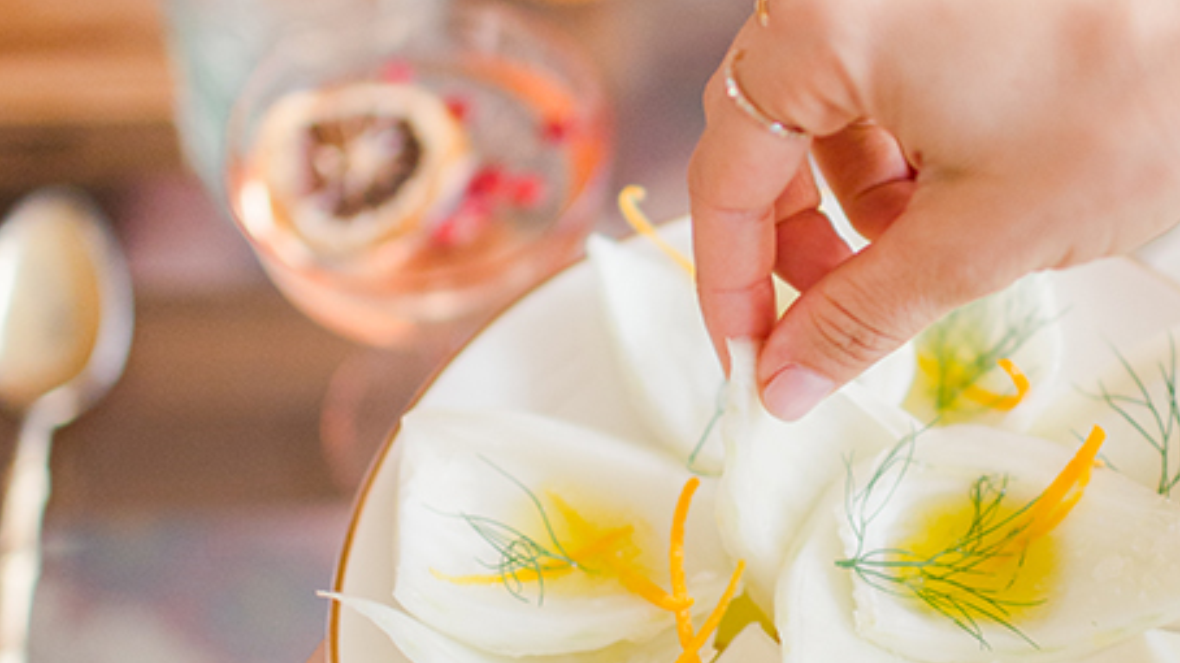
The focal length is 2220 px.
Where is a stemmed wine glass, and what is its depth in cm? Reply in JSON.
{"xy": [417, 191], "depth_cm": 55.6}
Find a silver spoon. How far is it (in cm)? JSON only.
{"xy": [48, 386], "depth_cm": 54.6}
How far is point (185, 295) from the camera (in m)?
0.57
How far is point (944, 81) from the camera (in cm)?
39.3
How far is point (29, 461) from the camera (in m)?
0.54
